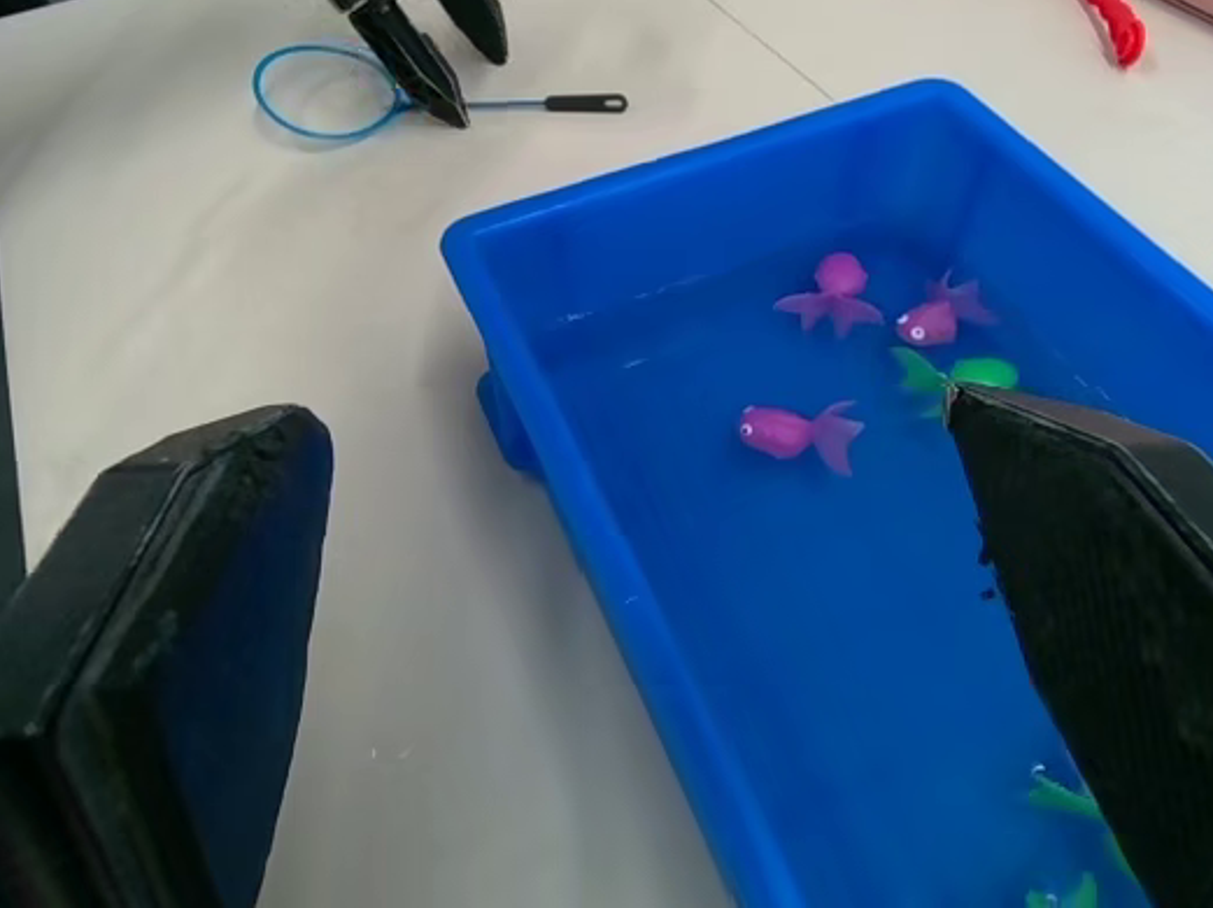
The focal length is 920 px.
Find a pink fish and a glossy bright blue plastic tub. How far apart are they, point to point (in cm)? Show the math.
Pink fish: at (776, 431), depth ≈ 29.7 cm
Glossy bright blue plastic tub: at (599, 313), depth ≈ 32.3 cm
Offset across the image ≈ 6.9 cm
Depth offset = 32.3 − 29.7 = 2.6 cm
Total distance = √(offset across the image² + depth offset²) = √(6.9² + 2.6²) = 7.4 cm
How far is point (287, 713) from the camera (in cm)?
7.8
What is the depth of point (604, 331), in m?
0.33
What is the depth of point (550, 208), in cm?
28.5
